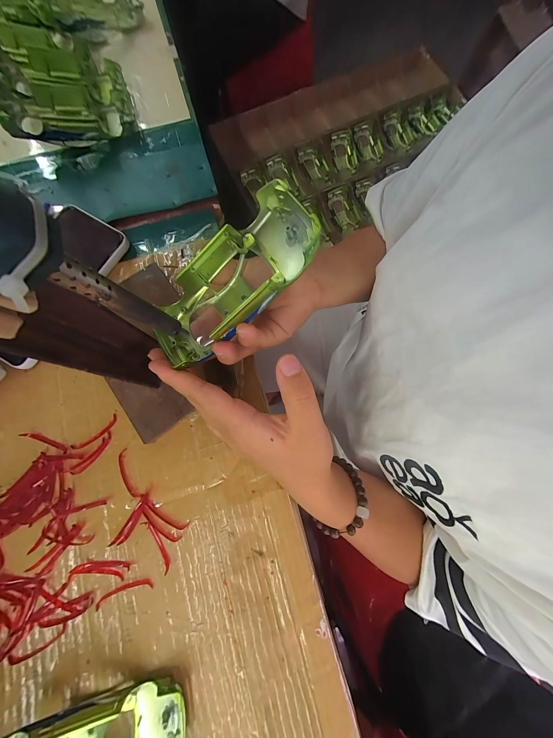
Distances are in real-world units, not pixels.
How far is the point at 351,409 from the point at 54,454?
0.290m

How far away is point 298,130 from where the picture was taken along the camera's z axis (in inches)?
27.63

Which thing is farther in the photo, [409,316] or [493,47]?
[493,47]

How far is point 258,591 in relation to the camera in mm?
205

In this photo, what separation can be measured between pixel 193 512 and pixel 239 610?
0.276 feet

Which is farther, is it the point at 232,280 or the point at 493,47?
the point at 493,47

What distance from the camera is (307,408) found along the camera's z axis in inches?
5.83

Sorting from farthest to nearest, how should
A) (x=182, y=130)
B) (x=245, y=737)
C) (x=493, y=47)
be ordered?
(x=493, y=47) → (x=182, y=130) → (x=245, y=737)

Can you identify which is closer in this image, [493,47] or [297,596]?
[297,596]

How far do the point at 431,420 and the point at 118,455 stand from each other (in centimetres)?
25.9

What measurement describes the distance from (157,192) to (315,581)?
1.379 feet

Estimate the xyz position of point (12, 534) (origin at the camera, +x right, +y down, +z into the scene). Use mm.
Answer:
(-222, 139, 208)

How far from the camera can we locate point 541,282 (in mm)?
135

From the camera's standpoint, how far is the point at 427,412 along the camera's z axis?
17.9 centimetres

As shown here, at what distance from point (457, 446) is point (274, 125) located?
88.4 cm

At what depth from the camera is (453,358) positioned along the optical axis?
0.172 m

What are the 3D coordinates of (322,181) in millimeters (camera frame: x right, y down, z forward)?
(117, -471, 622)

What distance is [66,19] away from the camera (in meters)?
0.300

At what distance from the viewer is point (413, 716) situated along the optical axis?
39.8 centimetres

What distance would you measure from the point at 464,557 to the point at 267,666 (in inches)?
6.83

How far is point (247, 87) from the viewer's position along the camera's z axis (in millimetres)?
935

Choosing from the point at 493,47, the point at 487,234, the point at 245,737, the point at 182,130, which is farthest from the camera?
the point at 493,47

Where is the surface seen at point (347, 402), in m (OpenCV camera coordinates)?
(0.083, 0.039, 0.290)
